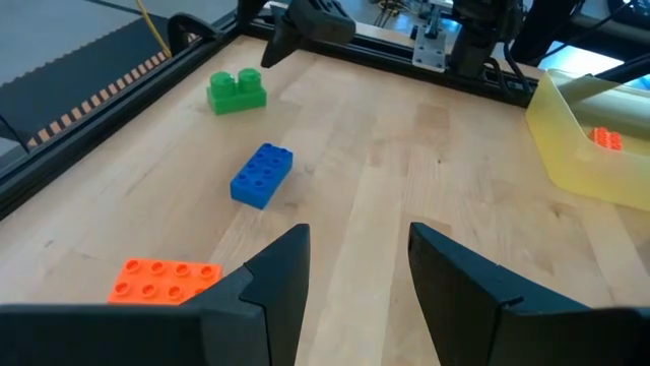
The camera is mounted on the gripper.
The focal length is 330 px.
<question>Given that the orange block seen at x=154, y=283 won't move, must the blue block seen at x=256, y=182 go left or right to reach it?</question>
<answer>left</answer>
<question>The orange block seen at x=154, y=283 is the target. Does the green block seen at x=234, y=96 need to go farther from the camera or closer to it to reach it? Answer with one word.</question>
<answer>closer</answer>
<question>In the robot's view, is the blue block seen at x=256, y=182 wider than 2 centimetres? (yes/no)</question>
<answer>yes</answer>
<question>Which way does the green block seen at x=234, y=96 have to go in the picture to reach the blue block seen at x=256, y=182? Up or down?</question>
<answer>down</answer>
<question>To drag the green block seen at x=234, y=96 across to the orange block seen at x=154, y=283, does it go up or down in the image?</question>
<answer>down</answer>
